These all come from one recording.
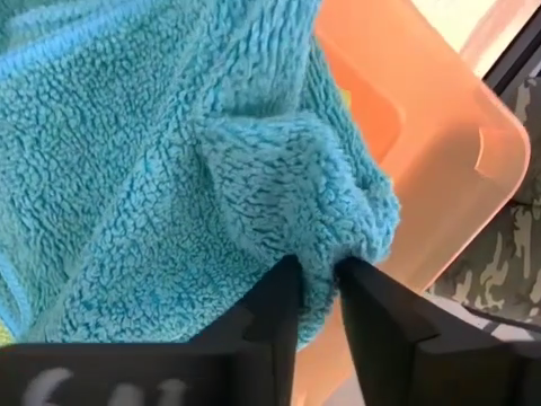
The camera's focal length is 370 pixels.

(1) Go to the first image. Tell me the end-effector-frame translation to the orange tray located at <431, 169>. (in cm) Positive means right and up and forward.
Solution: [+6.5, +1.0, +8.5]
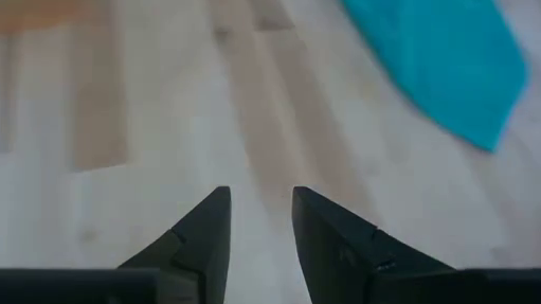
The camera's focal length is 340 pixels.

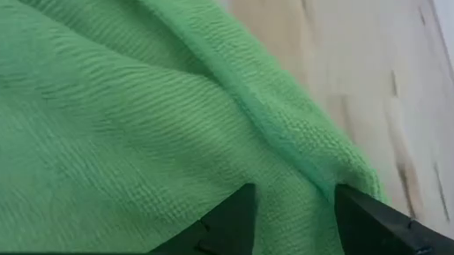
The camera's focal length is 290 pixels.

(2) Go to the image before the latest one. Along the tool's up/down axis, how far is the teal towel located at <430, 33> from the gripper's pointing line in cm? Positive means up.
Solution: +3.5
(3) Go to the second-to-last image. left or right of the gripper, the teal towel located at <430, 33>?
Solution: right
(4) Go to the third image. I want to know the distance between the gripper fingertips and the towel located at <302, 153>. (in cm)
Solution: 1.6
